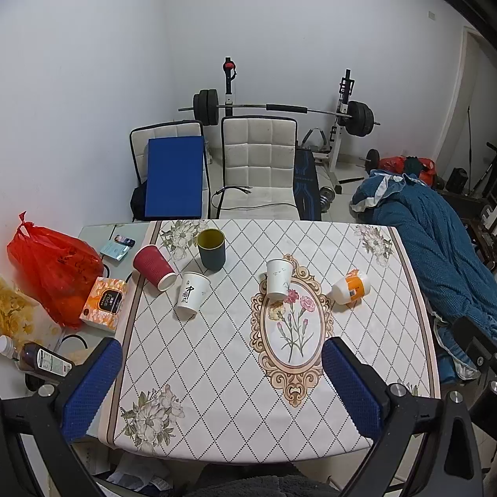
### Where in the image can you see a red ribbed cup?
(154, 267)

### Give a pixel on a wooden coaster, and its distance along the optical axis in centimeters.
no wooden coaster in this image

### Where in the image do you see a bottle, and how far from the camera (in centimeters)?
(39, 358), 37.9 cm

